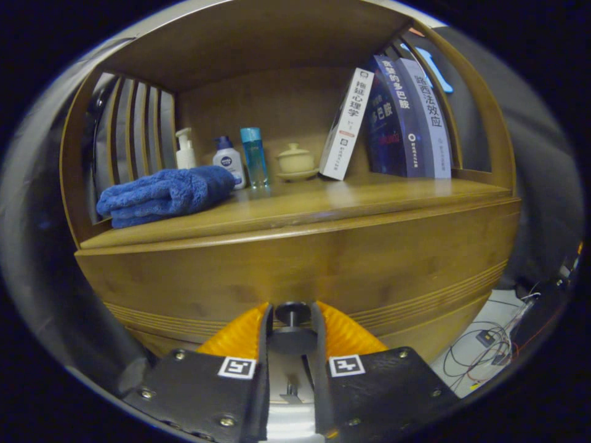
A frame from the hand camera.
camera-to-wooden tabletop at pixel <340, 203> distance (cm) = 14.8
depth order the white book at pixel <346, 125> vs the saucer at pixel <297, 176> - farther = saucer
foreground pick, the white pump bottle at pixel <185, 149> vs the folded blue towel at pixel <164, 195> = folded blue towel
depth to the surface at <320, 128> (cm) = 43.2
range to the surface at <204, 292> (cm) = 13.4
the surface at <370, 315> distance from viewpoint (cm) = 13.9
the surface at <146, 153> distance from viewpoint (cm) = 30.3
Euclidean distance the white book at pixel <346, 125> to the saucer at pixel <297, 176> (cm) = 14.0
